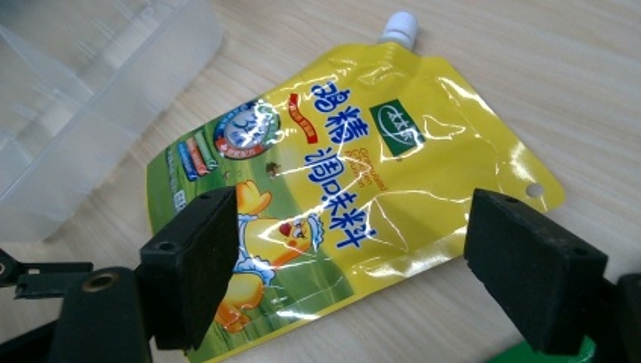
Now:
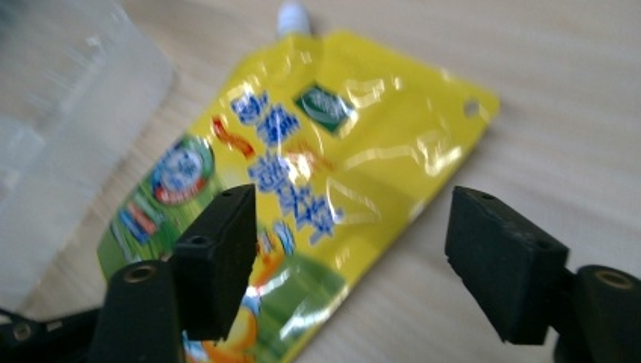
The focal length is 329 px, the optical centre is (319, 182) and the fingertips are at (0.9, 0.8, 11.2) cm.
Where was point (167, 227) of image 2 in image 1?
[215, 174]
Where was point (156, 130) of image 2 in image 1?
[200, 87]
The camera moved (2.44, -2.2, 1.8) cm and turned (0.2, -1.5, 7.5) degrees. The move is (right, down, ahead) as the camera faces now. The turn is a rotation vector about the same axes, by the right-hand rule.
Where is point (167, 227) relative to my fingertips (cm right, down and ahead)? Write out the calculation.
In image 1: (215, 174)
Lens distortion: small
With the camera's turn undone = (215, 174) rotated by (-0.2, 1.5, -7.5) degrees = (224, 188)
Parallax in x = 224 - 167 = 57 px
Pixels from centre = 224 - 319 = -95 px
Depth = (focal length * move right - pixels from centre * move ahead) / parallax = (329 * 2.44 - (-95) * 1.8) / 57 = (802.76 - (-171)) / 57 = 973.76 / 57 = 17.1 cm
Right of the camera = (x - centre x) * depth / focal length = (167 - 319) * 17.1 / 329 = -7.9 cm
Down from the camera = (y - centre y) * depth / focal length = (227 - 182) * 17.1 / 329 = 2.3 cm
Offset = (right, down, depth) - fingertips = (-7.9, 2.3, 17.1) - (0.9, 0.8, 11.2) = (-8.8, 1.5, 5.9) cm
Is that point where the fingertips would close? no
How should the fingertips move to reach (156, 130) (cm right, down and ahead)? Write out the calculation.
In image 1: (200, 87)
Lens distortion: small
With the camera's turn undone = (200, 87) rotated by (-0.2, 1.5, -7.5) degrees = (199, 105)
Parallax in x = 199 - 156 = 43 px
Pixels from centre = 199 - 319 = -120 px
Depth = (focal length * move right - pixels from centre * move ahead) / parallax = (329 * 2.44 - (-120) * 1.8) / 43 = (802.76 - (-216)) / 43 = 1018.76 / 43 = 23.7 cm
Right of the camera = (x - centre x) * depth / focal length = (156 - 319) * 23.7 / 329 = -11.7 cm
Down from the camera = (y - centre y) * depth / focal length = (130 - 182) * 23.7 / 329 = -3.7 cm
Offset = (right, down, depth) - fingertips = (-11.7, -3.7, 23.7) - (0.9, 0.8, 11.2) = (-12.6, -4.5, 12.5) cm
Is that point where the fingertips would close? no
